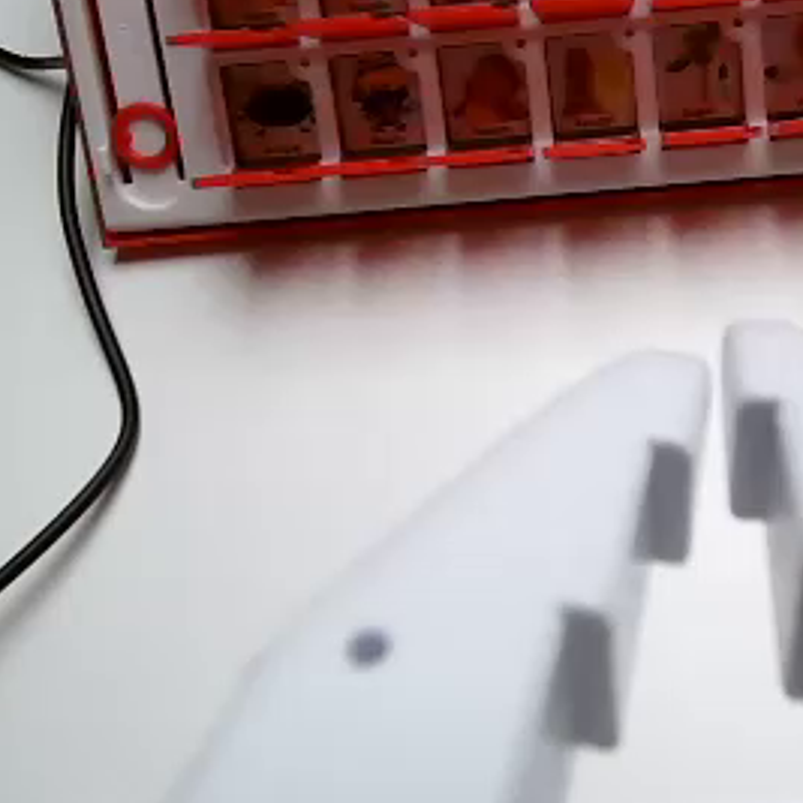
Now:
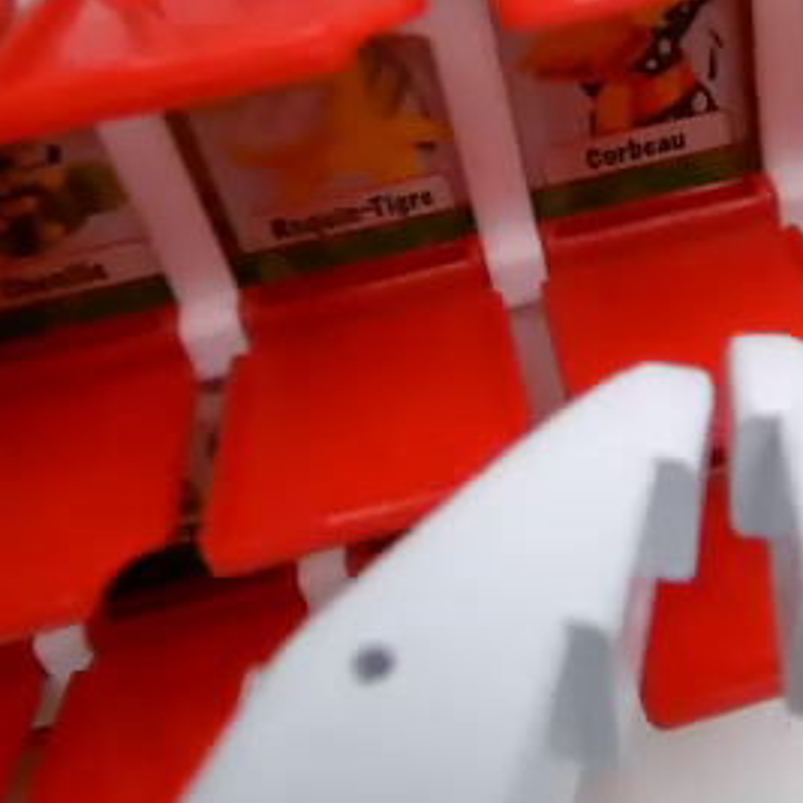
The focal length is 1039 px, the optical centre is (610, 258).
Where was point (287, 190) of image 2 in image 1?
out of view
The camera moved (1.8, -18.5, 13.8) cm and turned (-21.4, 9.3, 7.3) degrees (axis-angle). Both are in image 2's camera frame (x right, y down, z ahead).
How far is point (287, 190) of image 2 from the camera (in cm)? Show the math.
Match in image 1: out of view, so can't triangulate
Depth by eye ≈ 10.7 cm
